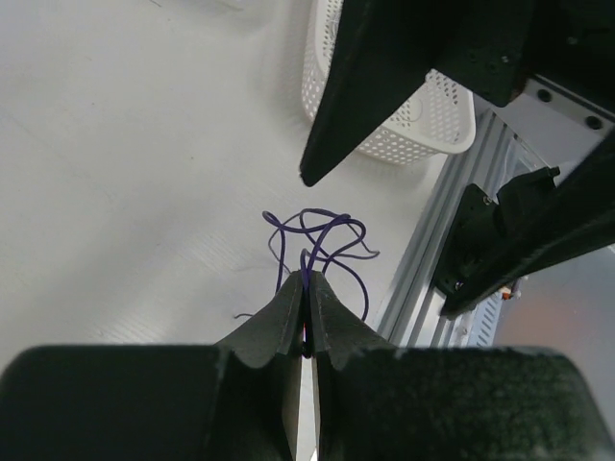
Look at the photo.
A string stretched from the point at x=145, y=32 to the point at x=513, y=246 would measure 44.5 cm.
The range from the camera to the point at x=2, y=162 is 30.4 cm.
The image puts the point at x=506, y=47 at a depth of 13.7 cm.
